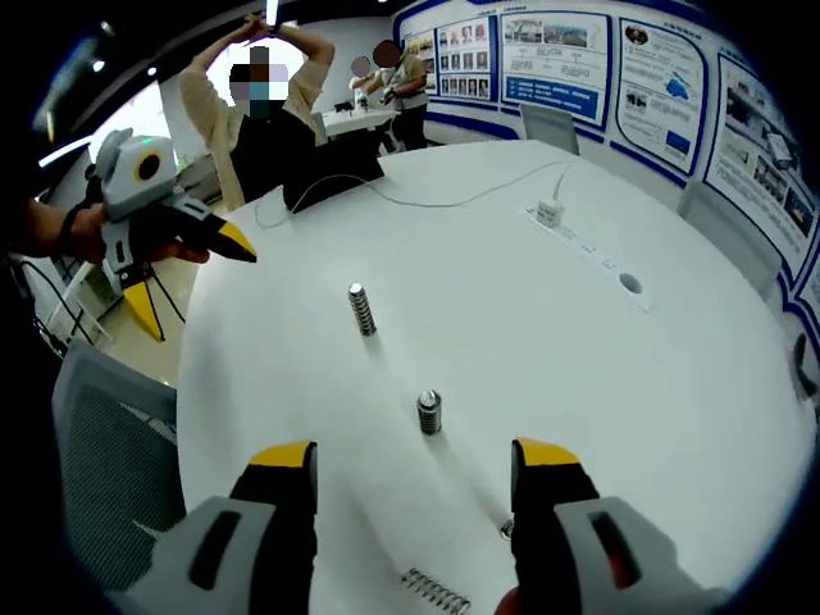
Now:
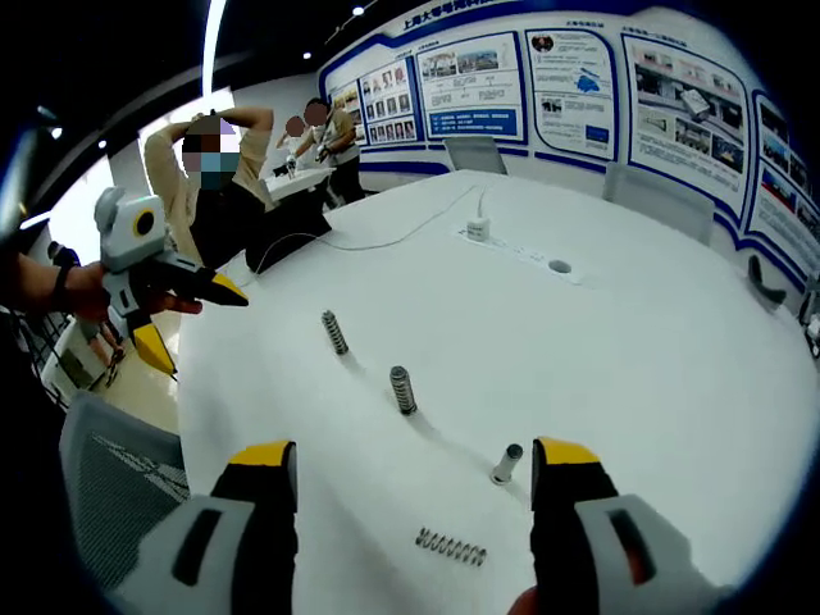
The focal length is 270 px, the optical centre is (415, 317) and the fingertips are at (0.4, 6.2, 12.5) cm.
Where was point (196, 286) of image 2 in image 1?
[203, 235]
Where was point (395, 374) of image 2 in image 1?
[426, 401]
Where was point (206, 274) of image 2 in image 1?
[213, 223]
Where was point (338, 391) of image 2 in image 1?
[356, 381]
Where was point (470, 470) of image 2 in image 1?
[477, 514]
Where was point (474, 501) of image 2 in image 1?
[472, 548]
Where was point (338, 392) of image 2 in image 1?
[355, 385]
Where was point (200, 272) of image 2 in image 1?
[207, 220]
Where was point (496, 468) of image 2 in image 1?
[508, 521]
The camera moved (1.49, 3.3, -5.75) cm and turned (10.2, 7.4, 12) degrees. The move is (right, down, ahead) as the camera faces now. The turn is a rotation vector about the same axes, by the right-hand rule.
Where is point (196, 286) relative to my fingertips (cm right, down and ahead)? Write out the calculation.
In image 1: (203, 235)
Lens distortion: large, but it has little effect on this depth
Corrected for the turn = (203, 235) rotated by (-10.2, -7.4, -12) degrees = (137, 332)
Parallax in x = 137 − 196 = -59 px
Pixels from centre = 137 − 415 = -278 px
Depth = (focal length × move right − pixels from centre × move ahead) ÷ parallax = (270 × 1.49 − (-278) × (-5.75)) ÷ (-59) = (402.3 − 1598.5) ÷ (-59) = -1196.2 ÷ (-59) = 20.3 cm
Right of the camera ≈ -21.8 cm
Down from the camera ≈ -3.1 cm
From the fingertips = (right, down, depth) − fingertips = (-21.8, -3.1, 20.3) − (0.4, 6.2, 12.5) = (-22.2, -9.3, 7.8) cm
Would closing now pinch that exact spot? no
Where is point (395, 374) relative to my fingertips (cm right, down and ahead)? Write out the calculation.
In image 1: (426, 401)
Lens distortion: small
Corrected for the turn = (426, 401) rotated by (-10.2, -7.4, -12) degrees = (415, 456)
Parallax in y = 456 − 374 = 82 px
Pixels from centre = 456 − 317 = 139 px
Depth = (focal length × move down − pixels from centre × move ahead) ÷ parallax = (270 × 3.3 − 139 × (-5.75)) ÷ 82 = (891 − (-799.25)) ÷ 82 = 1690.25 ÷ 82 = 20.6 cm
Right of the camera = (x − centre x) × depth ÷ focal length = (395 − 415) × 20.6 ÷ 270 = -1.5 cm
Down from the camera = (y − centre y) × depth ÷ focal length = (374 − 317) × 20.6 ÷ 270 = 4.3 cm
From the fingertips = (right, down, depth) − fingertips = (-1.5, 4.3, 20.6) − (0.4, 6.2, 12.5) = (-1.9, -1.9, 8.1) cm
Would closing now pinch that exact spot? no
